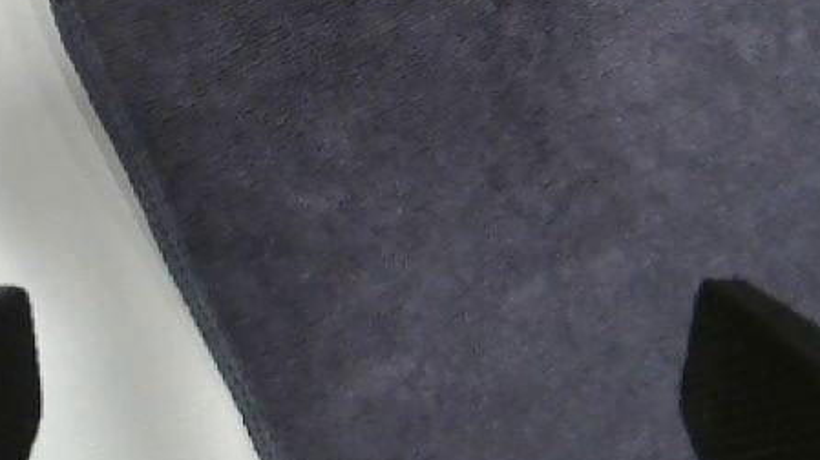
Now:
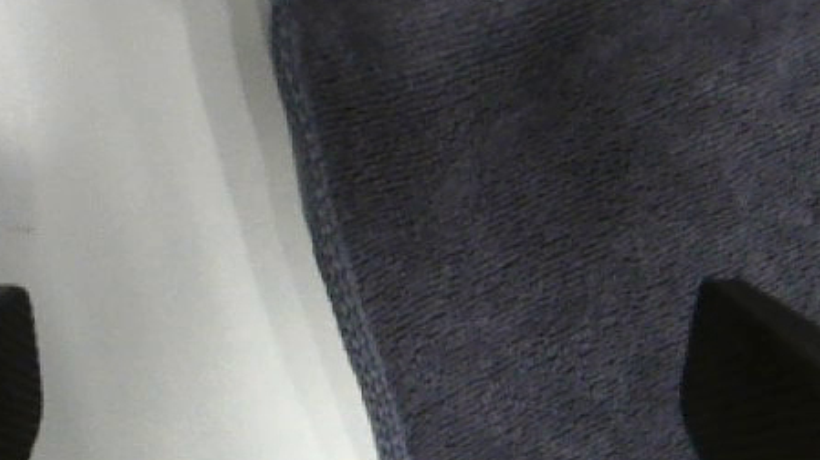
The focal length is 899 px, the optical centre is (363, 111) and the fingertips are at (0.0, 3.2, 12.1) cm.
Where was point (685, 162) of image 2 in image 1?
out of view
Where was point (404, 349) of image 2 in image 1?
[154, 118]
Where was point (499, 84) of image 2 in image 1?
out of view
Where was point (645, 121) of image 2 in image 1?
out of view
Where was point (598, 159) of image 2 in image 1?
out of view
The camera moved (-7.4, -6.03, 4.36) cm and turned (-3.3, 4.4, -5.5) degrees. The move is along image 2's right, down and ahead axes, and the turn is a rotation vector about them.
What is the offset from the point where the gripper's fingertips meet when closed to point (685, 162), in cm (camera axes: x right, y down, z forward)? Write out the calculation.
Same point in image 1: out of view, so can't triangulate
Depth ≈ 17.8 cm
Right of the camera = (x - centre x) · depth / focal length = (685 - 363) · 17.8 / 899 = 6.4 cm
Down from the camera = (y - centre y) · depth / focal length = (162 - 111) · 17.8 / 899 = 1.0 cm
From the fingertips = (right, down, depth) - fingertips = (6.4, 1.0, 17.8) - (0.0, 3.2, 12.1) = (6.4, -2.2, 5.7) cm
Between the fingers? no
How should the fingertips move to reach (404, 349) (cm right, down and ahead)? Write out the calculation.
Same point in image 1: (154, 118)
Lens distortion: small
Corrected for the turn = (154, 118) rotated by (3.3, -4.4, 5.5) degrees = (82, 42)
Parallax in x = 82 - 404 = -322 px
Pixels from centre = 82 - 363 = -281 px
Depth = (focal length · move right - pixels from centre · move ahead) / parallax = (899 · (-7.4) - (-281) · 4.36) / (-322) = (-6652.6 - (-1225.16)) / (-322) = -5427.44 / (-322) = 16.9 cm
Right of the camera = (x - centre x) · depth / focal length = (404 - 363) · 16.9 / 899 = 0.8 cm
Down from the camera = (y - centre y) · depth / focal length = (349 - 111) · 16.9 / 899 = 4.5 cm
From the fingertips = (right, down, depth) - fingertips = (0.8, 4.5, 16.9) - (0.0, 3.2, 12.1) = (0.8, 1.3, 4.8) cm
Between the fingers? no
